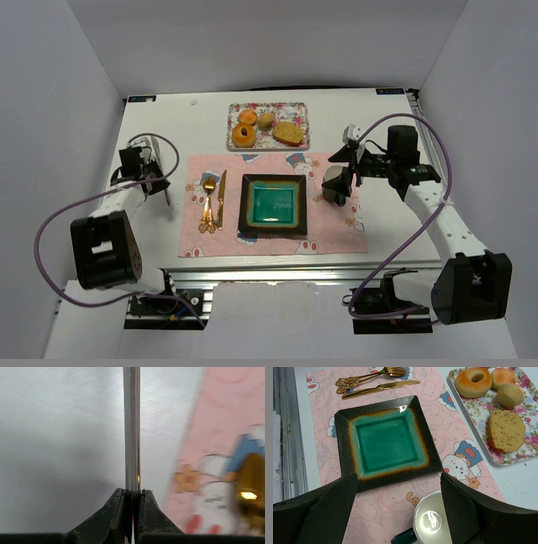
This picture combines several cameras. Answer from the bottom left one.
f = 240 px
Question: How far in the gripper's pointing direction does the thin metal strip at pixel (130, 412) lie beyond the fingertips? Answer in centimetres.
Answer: 6.8

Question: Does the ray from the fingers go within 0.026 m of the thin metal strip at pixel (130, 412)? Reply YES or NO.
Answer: YES

